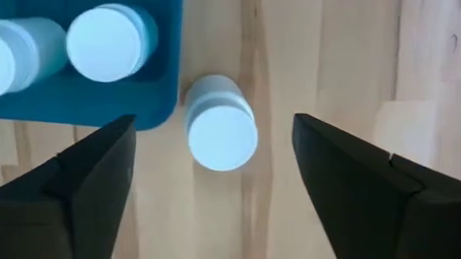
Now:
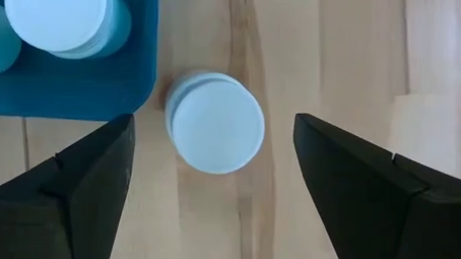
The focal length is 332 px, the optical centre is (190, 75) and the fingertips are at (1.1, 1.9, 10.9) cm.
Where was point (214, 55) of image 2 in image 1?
[228, 62]
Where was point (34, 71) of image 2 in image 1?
[81, 83]
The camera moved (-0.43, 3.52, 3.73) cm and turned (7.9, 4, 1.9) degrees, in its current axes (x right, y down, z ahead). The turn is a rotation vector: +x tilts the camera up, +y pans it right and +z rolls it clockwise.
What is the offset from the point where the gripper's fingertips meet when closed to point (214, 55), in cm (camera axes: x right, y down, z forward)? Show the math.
Match in image 1: (228, 62)
Lens distortion: small
Without the rotation = (228, 62) rotated by (-7.9, -4, -1.9) degrees = (205, 107)
Parallax in y = 107 - 55 = 52 px
Pixels from centre = 107 - 75 = 32 px
Depth = (focal length × move down - pixels from centre × move ahead) / parallax = (332 × 3.52 - 32 × 3.73) / 52 = (1168.64 - 119.36) / 52 = 1049.28 / 52 = 20.2 cm
Right of the camera = (x - centre x) × depth / focal length = (214 - 190) × 20.2 / 332 = 1.5 cm
Down from the camera = (y - centre y) × depth / focal length = (55 - 75) × 20.2 / 332 = -1.2 cm
Offset = (right, down, depth) - fingertips = (1.5, -1.2, 20.2) - (1.1, 1.9, 10.9) = (0.4, -3.1, 9.3) cm
Between the fingers? no
